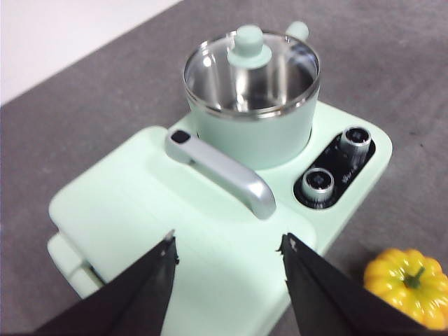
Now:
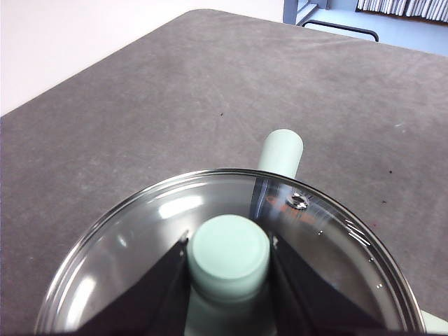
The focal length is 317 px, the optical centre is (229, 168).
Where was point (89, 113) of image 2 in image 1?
[183, 29]
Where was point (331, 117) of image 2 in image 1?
[352, 35]
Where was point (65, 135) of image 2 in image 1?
[169, 41]
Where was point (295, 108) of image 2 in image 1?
[327, 28]
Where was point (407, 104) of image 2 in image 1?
[416, 28]
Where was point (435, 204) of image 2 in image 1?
[404, 88]
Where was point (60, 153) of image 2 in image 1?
[167, 51]
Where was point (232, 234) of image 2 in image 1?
[250, 30]
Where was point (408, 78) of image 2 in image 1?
[426, 10]
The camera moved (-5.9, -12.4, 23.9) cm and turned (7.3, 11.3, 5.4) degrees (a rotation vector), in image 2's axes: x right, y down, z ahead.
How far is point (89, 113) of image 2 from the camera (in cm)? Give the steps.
Match in image 1: (183, 29)
Lens distortion: small
With the camera's turn undone = (183, 29) rotated by (-7.3, -11.3, -5.4) degrees = (109, 77)
Disparity in y = 77 - 113 = -36 px
Pixels from centre = 77 - 168 = -91 px
Depth = (focal length * move down - pixels from centre * move ahead) / disparity = (317 * (-12.4) - (-91) * 23.9) / (-36) = (-3930.8 - (-2174.9)) / (-36) = -1755.9 / (-36) = 48.8 cm
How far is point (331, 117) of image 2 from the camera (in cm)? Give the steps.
Match in image 1: (352, 35)
Lens distortion: small
With the camera's turn undone = (352, 35) rotated by (-7.3, -11.3, -5.4) degrees = (271, 79)
Disparity in x = 271 - 331 = -60 px
Pixels from centre = 271 - 229 = 42 px
Depth = (focal length * move right - pixels from centre * move ahead) / disparity = (317 * (-5.9) - 42 * 23.9) / (-60) = (-1870.3 - 1003.8) / (-60) = -2874.1 / (-60) = 47.9 cm
